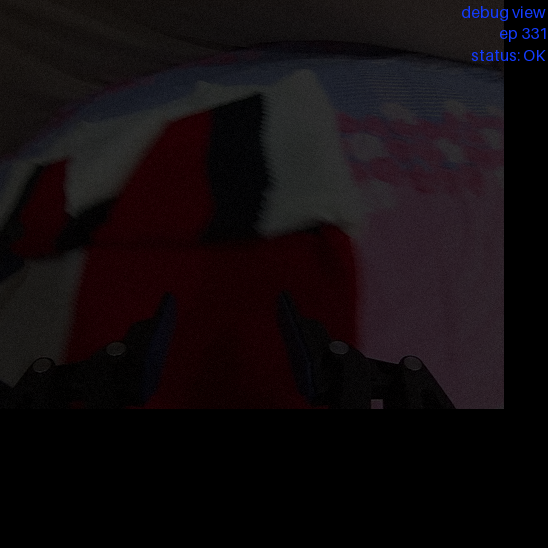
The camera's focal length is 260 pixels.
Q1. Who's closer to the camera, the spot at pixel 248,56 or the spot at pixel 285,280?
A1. The spot at pixel 285,280

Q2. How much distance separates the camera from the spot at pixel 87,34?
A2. ~0.286 meters

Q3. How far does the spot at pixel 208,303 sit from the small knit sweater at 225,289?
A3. ~0.015 meters

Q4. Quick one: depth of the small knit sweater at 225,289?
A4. ~0.169 meters

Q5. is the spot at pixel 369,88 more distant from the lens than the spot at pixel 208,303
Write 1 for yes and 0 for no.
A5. 1

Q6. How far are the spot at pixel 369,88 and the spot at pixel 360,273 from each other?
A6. ~0.217 meters

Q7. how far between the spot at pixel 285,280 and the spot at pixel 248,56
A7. ~0.351 meters

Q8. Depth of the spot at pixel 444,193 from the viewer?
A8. ~0.180 meters

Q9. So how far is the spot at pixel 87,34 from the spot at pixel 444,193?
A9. ~0.505 meters

